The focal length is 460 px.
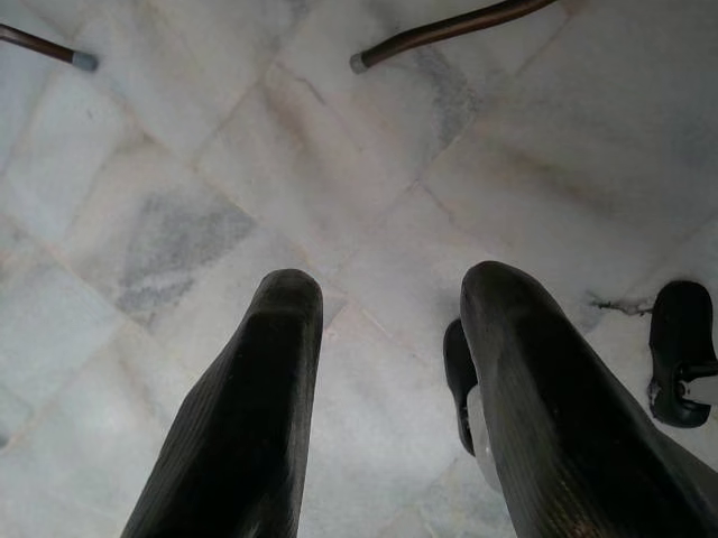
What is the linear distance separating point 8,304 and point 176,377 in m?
0.32

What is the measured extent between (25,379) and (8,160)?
360 mm

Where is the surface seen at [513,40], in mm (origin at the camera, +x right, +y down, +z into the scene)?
(207, -316, 629)

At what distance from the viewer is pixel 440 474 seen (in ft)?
2.16

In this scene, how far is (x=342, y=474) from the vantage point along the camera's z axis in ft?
2.21

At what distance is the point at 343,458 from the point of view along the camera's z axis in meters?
0.67

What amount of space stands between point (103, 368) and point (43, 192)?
0.30m

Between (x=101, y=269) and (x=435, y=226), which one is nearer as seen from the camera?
(x=435, y=226)

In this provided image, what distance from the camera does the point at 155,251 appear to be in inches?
27.69

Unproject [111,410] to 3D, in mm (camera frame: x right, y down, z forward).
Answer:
(-408, 232, 724)

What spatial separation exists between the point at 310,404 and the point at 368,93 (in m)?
0.64

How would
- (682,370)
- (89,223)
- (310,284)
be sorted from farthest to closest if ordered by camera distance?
(89,223)
(682,370)
(310,284)

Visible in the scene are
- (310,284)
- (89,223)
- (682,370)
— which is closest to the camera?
(310,284)

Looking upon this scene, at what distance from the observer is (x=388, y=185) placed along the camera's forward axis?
0.66m

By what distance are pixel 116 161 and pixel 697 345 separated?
0.88 metres

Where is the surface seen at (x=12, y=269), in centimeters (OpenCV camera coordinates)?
(-57.8, 0.4, 73.7)

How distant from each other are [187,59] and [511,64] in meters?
0.48

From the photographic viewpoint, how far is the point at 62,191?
72.0 centimetres

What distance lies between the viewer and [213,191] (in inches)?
27.07

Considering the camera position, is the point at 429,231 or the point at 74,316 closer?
the point at 429,231

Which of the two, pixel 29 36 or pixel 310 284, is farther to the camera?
pixel 29 36

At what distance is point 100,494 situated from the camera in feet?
2.41

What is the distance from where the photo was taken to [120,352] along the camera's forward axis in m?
0.72
